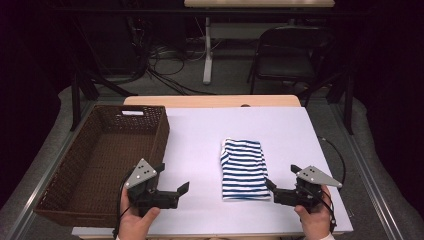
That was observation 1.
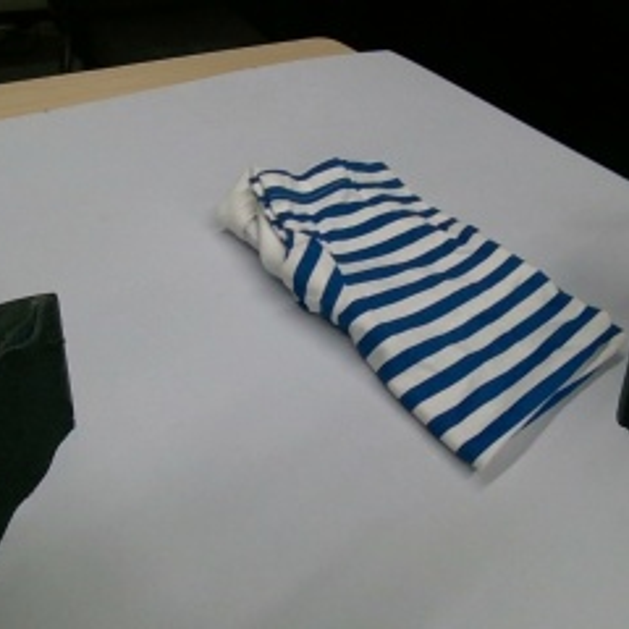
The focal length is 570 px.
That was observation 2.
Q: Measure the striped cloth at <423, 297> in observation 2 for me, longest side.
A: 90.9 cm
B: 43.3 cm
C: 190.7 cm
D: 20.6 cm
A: D
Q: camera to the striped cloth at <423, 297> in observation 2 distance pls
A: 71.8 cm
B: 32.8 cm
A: B
